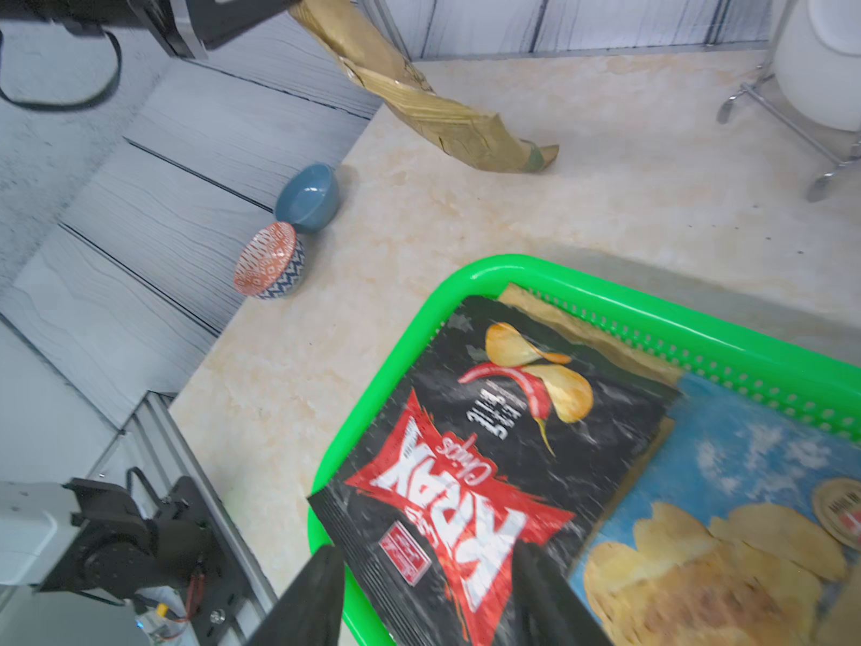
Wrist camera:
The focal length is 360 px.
Question: To end up at the pale-blue bag seen at [747, 475], does the green basket seen at [383, 392] have to move farther from the camera or closer to it?
Answer: closer

Question: Which way, left or right, should the pale-blue bag seen at [747, 475] be dragged across the image to reach the green basket seen at [383, 392]?
Answer: left

Question: Would a person carrying the pale-blue bag seen at [747, 475] over to the black Krax bag seen at [479, 457] have to move it toward the right or the left side of the photo?
Answer: left

